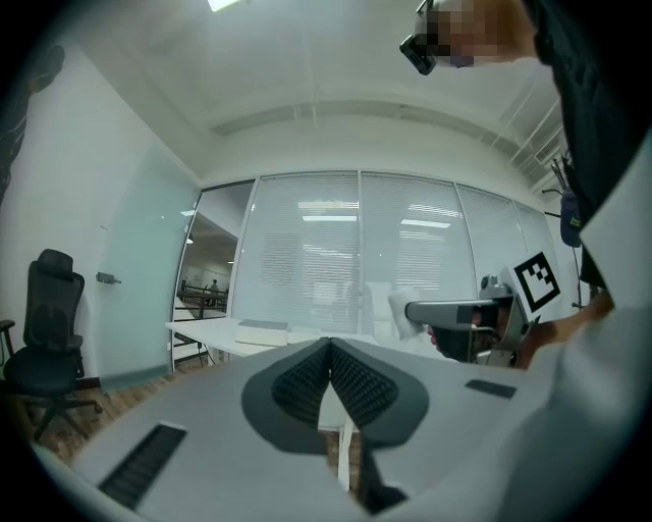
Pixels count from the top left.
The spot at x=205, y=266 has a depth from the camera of 9.3 feet.
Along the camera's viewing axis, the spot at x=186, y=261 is 8.6 feet out.
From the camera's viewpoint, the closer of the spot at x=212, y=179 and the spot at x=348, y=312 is the spot at x=348, y=312.
